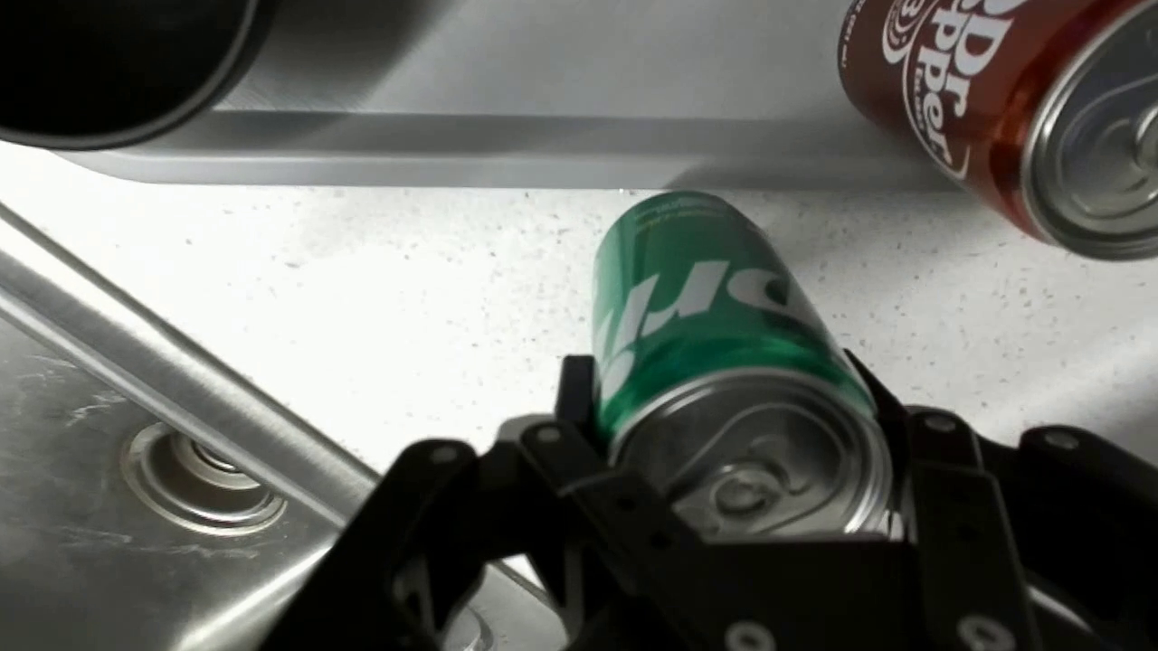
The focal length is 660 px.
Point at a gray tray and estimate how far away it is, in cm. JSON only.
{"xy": [517, 93], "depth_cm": 21.7}
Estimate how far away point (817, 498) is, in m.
0.14
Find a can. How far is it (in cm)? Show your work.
Location: (737, 410)
Opposite edges: (597, 372), (845, 357)
Span in pixels = sqrt((845 - 597)^2 + (372 - 357)^2) = 248 px
Real span ≈ 5.2 cm
Depth = focal length * real span / span in pixels = 660 * 5.2 / 248 = 13.8 cm
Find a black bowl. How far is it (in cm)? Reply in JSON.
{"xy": [118, 64], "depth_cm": 18.3}
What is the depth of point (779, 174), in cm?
21.8
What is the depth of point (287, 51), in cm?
20.9
